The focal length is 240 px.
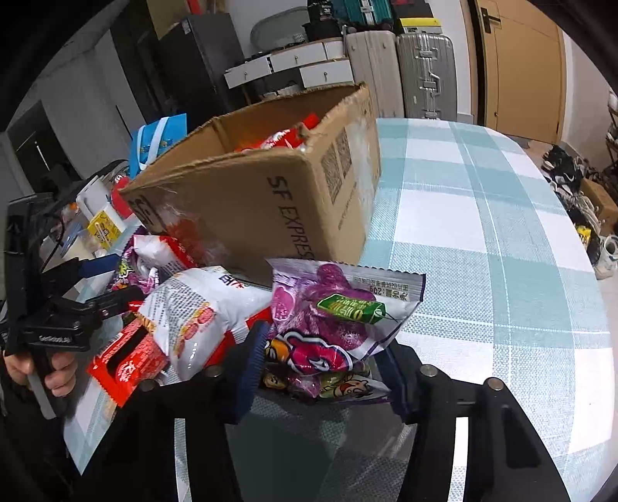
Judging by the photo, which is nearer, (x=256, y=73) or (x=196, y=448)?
(x=196, y=448)

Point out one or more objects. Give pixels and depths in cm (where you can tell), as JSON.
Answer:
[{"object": "red packet", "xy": [123, 366]}, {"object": "purple sweet-potato snack bag", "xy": [340, 309], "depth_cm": 9.7}, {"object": "white noodle pack", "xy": [201, 309], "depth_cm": 12.1}, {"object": "checked tablecloth", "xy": [502, 251], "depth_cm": 15.8}]

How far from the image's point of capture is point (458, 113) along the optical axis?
5.478ft

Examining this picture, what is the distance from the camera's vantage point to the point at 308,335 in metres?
0.098

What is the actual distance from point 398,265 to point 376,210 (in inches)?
2.82

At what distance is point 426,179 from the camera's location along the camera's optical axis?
24.2 centimetres

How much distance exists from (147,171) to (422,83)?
1787 millimetres

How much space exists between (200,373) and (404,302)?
8.5cm

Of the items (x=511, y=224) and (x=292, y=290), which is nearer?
(x=292, y=290)

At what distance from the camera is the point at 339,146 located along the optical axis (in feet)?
0.356

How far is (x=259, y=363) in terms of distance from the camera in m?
0.092

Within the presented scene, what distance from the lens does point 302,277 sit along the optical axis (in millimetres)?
114

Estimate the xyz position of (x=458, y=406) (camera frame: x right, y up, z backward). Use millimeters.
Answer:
(48, -48, -62)

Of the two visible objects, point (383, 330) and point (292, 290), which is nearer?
point (383, 330)

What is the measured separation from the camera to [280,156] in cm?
8.3

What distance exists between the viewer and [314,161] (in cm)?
8.6

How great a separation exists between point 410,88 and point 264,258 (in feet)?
5.934

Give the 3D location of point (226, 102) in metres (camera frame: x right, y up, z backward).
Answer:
(-0.859, 1.513, -1.669)
